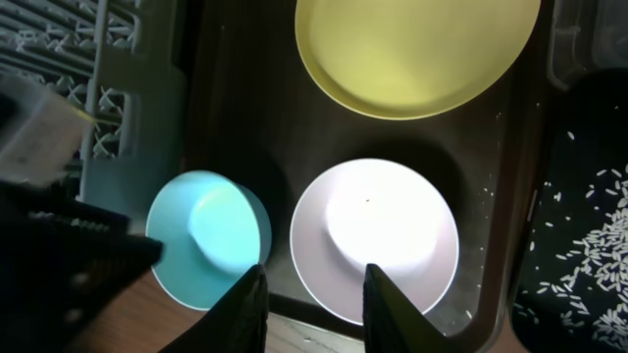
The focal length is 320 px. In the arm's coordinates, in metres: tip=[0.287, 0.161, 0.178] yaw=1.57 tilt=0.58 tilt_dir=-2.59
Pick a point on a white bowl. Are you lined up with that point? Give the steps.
White bowl: pixel (374, 219)
Spot straight below the gripper: (382, 229)
Gap right in the image ≈ -0.007 m
Gap up in the image ≈ 0.008 m
Image right, in the arm's axes = (cos(yaw), sin(yaw)) = (cos(1.57), sin(1.57)) = (0.001, 1.000)
Image up, in the arm's axes = (-sin(yaw), cos(yaw)) = (-1.000, 0.001)
Move = gap right * image right + gap up * image up = -0.007 * (0.001, 1.000) + 0.008 * (-1.000, 0.001) = (-0.008, -0.007) m
New position = tip + move = (0.287, 0.161) + (-0.008, -0.007) = (0.279, 0.154) m
Length of the move = sqrt((-0.008)^2 + (-0.007)^2) = 0.011 m
Lined up (within 0.02 m)? 0.011 < 0.02, so yes
